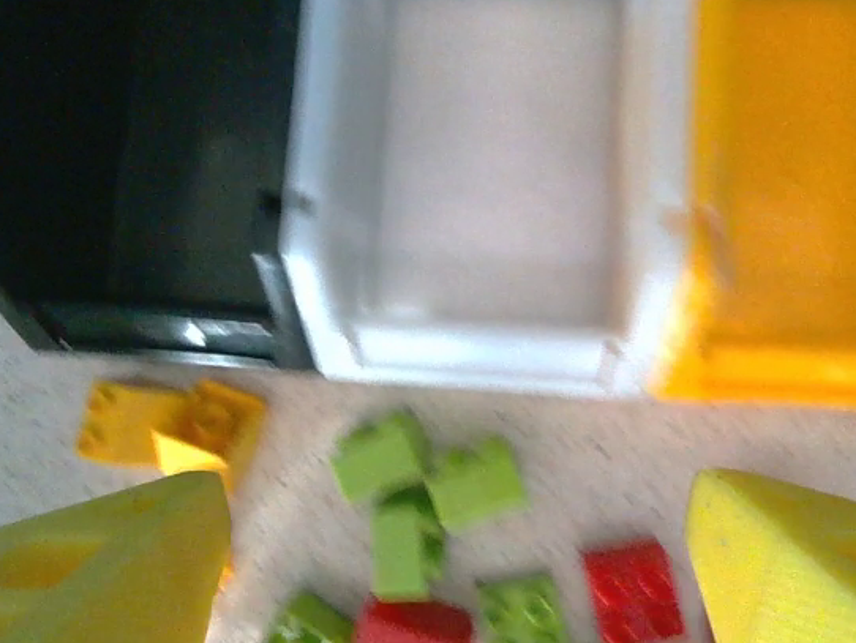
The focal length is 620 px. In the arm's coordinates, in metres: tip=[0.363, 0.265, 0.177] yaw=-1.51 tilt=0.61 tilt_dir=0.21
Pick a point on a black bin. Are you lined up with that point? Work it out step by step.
Black bin: pixel (35, 307)
Spot straight below the gripper: (494, 412)
Offset right in the image: about -0.172 m
Offset up in the image: about 0.042 m
Image right, in the arm's axes = (cos(yaw), sin(yaw)) = (cos(-1.51), sin(-1.51)) = (0.061, -0.998)
Image up, in the arm's axes = (-sin(yaw), cos(yaw)) = (0.998, 0.061)
Move = offset right * image right + offset up * image up = -0.172 * (0.061, -0.998) + 0.042 * (0.998, 0.061) = (0.031, 0.174) m
New position = tip + move = (0.363, 0.265) + (0.031, 0.174) = (0.394, 0.439) m
Distance to move = sqrt(0.031^2 + 0.174^2) = 0.177 m
Lined up (within 0.02 m)? 0.177 >= 0.02, so no
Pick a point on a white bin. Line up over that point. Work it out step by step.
White bin: pixel (477, 354)
Spot straight below the gripper: (494, 412)
Offset right in the image: about -0.004 m
Offset up in the image: about 0.023 m
Image right, in the arm's axes = (cos(yaw), sin(yaw)) = (cos(-1.51), sin(-1.51)) = (0.061, -0.998)
Image up, in the arm's axes = (-sin(yaw), cos(yaw)) = (0.998, 0.061)
Move = offset right * image right + offset up * image up = -0.004 * (0.061, -0.998) + 0.023 * (0.998, 0.061) = (0.023, 0.005) m
New position = tip + move = (0.363, 0.265) + (0.023, 0.005) = (0.386, 0.270) m
Distance to move = sqrt(0.023^2 + 0.005^2) = 0.024 m
Already lined up (within 0.02 m)? 0.024 >= 0.02, so no
